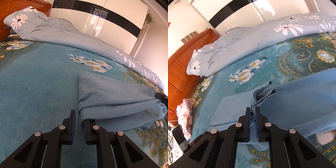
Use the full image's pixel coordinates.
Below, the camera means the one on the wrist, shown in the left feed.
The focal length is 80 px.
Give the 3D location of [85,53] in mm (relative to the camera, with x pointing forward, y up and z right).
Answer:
(449, 178, 13)

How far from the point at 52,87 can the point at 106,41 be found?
1801 millimetres

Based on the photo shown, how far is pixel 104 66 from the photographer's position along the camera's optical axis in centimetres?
38.4

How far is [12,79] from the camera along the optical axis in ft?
0.476

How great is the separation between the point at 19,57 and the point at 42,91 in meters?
0.226

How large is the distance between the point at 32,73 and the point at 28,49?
239 millimetres

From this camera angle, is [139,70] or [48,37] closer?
[48,37]

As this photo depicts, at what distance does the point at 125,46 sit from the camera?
1586mm

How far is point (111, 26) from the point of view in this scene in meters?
1.346

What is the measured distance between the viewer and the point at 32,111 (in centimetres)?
11.4

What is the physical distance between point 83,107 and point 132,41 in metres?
2.121

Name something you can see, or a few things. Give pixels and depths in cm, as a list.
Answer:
- teal floral blanket (24, 84): 15.1 cm

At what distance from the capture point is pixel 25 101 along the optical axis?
0.121 m

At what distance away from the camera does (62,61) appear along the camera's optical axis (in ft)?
0.957

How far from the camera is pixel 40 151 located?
0.043 m

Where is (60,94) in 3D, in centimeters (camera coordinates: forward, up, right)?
(16.8, -2.3, -5.2)

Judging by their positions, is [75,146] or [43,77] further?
[43,77]

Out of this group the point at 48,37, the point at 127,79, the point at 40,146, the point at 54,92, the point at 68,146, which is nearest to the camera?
the point at 40,146
